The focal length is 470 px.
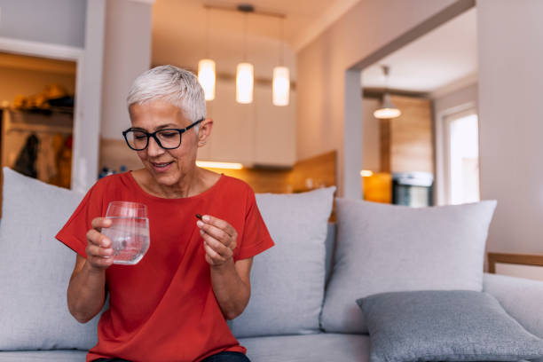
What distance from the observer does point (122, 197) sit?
124 cm

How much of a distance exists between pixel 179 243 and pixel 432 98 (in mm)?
6575

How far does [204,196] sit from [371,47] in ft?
10.8

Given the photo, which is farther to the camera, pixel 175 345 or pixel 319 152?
pixel 319 152

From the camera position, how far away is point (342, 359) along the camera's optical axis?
4.60 feet

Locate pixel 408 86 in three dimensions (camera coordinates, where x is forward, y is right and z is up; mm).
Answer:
(6895, 1996, 1376)

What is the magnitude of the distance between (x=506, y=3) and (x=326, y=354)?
2305 millimetres

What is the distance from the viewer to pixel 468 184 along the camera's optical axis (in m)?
6.62

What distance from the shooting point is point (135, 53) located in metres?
4.48

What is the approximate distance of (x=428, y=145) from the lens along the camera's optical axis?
6793 millimetres

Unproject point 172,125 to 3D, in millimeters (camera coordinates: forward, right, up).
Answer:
(1146, -239, 134)

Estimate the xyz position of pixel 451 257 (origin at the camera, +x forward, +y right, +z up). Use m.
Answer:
(1.70, 0.65, -0.28)

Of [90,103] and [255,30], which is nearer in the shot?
[90,103]

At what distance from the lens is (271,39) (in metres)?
5.59

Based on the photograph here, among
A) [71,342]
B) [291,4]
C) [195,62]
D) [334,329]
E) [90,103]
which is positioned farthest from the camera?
[195,62]

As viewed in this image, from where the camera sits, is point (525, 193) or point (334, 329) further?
point (525, 193)

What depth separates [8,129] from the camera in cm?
565

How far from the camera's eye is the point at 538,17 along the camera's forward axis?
2494mm

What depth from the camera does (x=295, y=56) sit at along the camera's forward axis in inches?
232

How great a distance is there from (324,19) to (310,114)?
1.06m

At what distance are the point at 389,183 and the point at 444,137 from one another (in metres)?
1.13

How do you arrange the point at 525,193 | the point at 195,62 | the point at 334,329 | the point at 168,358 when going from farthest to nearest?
the point at 195,62 > the point at 525,193 > the point at 334,329 > the point at 168,358

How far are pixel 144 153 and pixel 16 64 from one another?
5.65 metres
